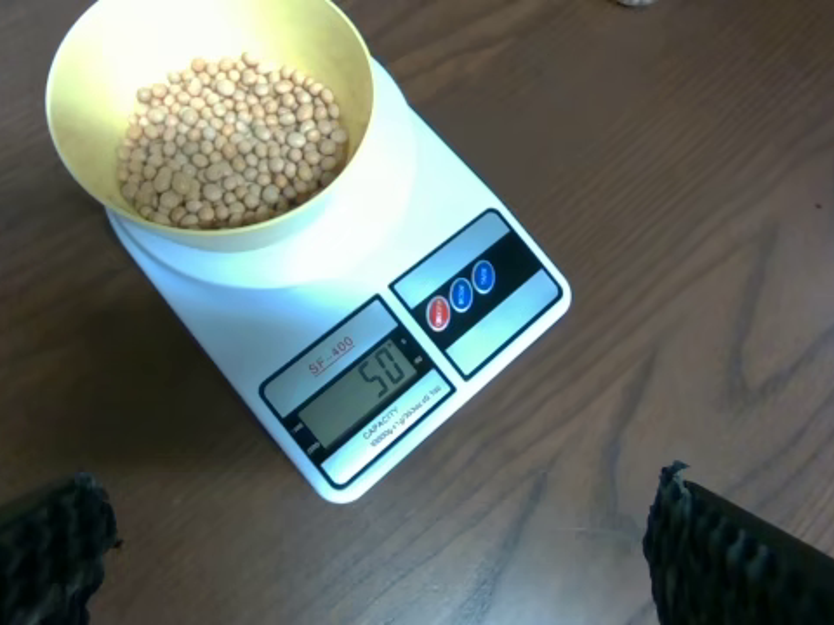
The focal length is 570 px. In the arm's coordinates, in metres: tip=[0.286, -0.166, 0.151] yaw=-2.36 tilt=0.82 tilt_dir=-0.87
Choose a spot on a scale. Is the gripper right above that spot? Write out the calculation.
Scale: at (407, 183)
Going straight down, the gripper lands at: (347, 520)
Offset right in the image ≈ 0.021 m
Offset up in the image ≈ 0.148 m
Image right, in the arm's axes = (cos(yaw), sin(yaw)) = (cos(-2.36), sin(-2.36)) = (-0.710, -0.704)
Image up, in the arm's axes = (-sin(yaw), cos(yaw)) = (0.704, -0.710)
Move = offset right · image right + offset up · image up = 0.021 · (-0.710, -0.704) + 0.148 · (0.704, -0.710) = (0.089, -0.120) m
New position = tip + move = (0.286, -0.166) + (0.089, -0.120) = (0.375, -0.286) m
Distance to move = √(0.089² + (-0.120)²) = 0.149 m
Lined up (within 0.02 m)? 0.149 ≥ 0.02, so no
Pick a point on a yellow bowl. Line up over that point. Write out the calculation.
Yellow bowl: at (200, 40)
Going straight down, the gripper lands at: (347, 520)
Offset right in the image ≈ -0.076 m
Offset up in the image ≈ 0.201 m
Image right, in the arm's axes = (cos(yaw), sin(yaw)) = (cos(-2.36), sin(-2.36)) = (-0.710, -0.704)
Image up, in the arm's axes = (-sin(yaw), cos(yaw)) = (0.704, -0.710)
Move = offset right · image right + offset up · image up = -0.076 · (-0.710, -0.704) + 0.201 · (0.704, -0.710) = (0.195, -0.089) m
New position = tip + move = (0.286, -0.166) + (0.195, -0.089) = (0.481, -0.255) m
Distance to move = √(0.195² + (-0.089)²) = 0.214 m
Lined up before the move (within 0.02 m)? 0.214 ≥ 0.02, so no
